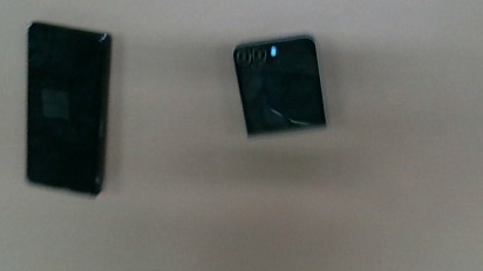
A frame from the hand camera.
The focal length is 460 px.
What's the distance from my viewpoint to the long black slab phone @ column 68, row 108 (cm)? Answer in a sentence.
Looking through the camera, the long black slab phone @ column 68, row 108 is about 41.0 centimetres away.
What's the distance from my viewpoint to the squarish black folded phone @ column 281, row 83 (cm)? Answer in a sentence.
Looking through the camera, the squarish black folded phone @ column 281, row 83 is about 39.4 centimetres away.
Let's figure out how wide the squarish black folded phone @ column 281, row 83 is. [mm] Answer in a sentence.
Width-wise, the squarish black folded phone @ column 281, row 83 comes in at 71 millimetres.
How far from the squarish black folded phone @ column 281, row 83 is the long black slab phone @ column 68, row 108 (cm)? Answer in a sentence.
The long black slab phone @ column 68, row 108 and the squarish black folded phone @ column 281, row 83 are 19.5 centimetres apart.
